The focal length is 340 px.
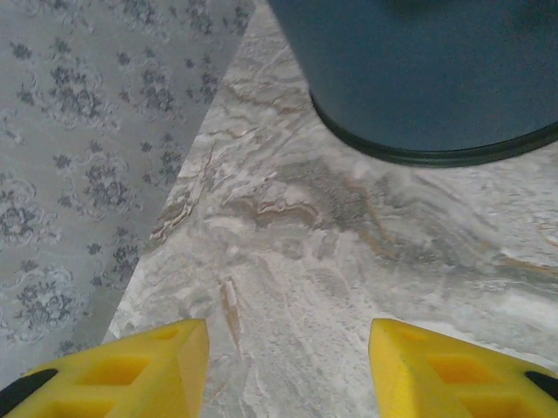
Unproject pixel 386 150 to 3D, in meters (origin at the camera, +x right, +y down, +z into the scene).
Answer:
(0.071, -0.041, 0.236)

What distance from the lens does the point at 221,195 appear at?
11.81 inches

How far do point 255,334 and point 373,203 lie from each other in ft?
0.396

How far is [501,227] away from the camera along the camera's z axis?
195mm

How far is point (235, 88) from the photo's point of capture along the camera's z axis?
0.356m

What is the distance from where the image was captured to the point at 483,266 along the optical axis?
0.191 m

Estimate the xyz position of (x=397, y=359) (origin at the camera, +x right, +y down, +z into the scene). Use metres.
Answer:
(0.023, 0.030, 0.067)

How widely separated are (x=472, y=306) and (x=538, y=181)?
8.3 centimetres

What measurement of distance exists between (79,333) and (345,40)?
1.095ft

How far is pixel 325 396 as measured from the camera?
197mm

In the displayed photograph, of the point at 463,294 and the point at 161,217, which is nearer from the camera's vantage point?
the point at 463,294

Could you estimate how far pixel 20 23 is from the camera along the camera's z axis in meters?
0.247

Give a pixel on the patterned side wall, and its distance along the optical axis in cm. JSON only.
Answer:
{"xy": [78, 131], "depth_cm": 29.0}

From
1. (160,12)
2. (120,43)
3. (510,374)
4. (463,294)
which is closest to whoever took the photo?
(510,374)

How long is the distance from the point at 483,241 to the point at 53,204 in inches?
12.55

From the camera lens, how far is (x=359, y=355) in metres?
0.199

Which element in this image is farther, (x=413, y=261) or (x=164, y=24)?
(x=164, y=24)

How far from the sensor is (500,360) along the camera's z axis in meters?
0.064
